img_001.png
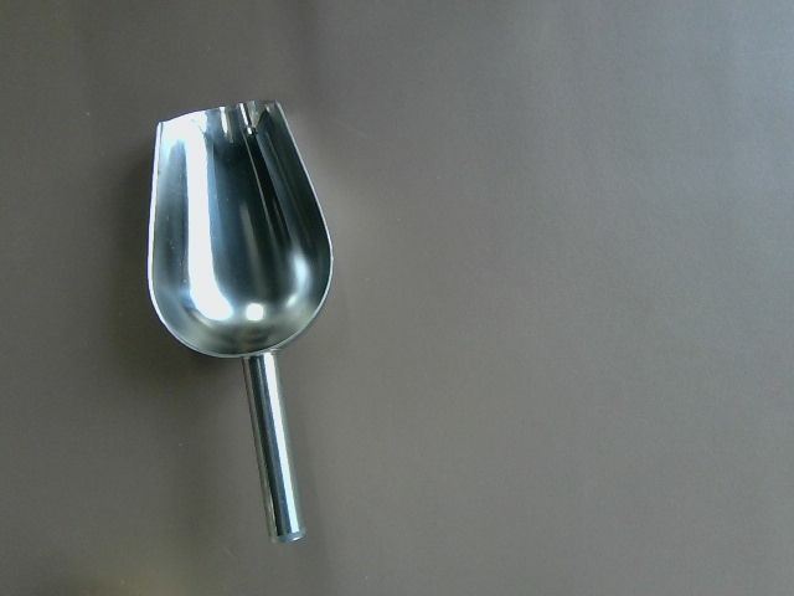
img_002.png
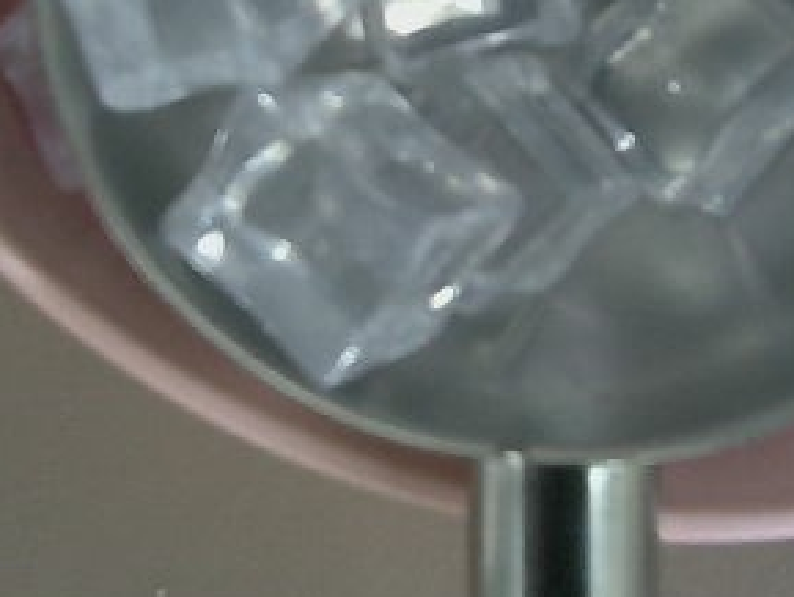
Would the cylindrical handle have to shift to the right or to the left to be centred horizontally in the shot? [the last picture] Left
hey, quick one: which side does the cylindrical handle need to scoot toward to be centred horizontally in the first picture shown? Right
